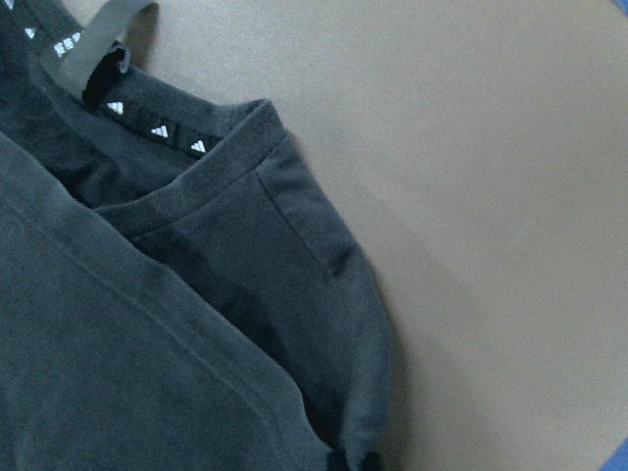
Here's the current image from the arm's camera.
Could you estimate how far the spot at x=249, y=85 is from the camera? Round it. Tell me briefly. The camera sees the spot at x=249, y=85 at a depth of 19 cm.
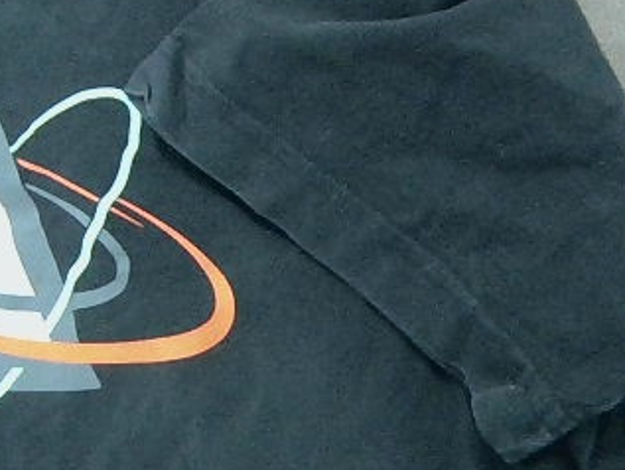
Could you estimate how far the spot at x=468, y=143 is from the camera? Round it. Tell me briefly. The camera sees the spot at x=468, y=143 at a depth of 27 cm.
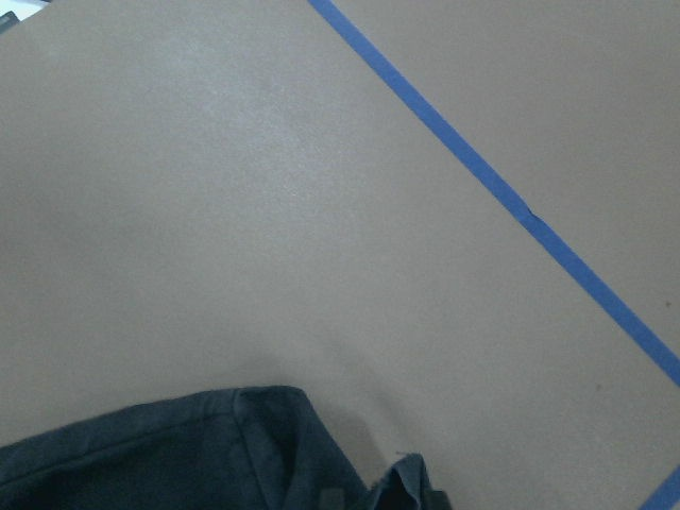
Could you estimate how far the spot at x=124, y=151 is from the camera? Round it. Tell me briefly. The camera sees the spot at x=124, y=151 at a depth of 27 cm.
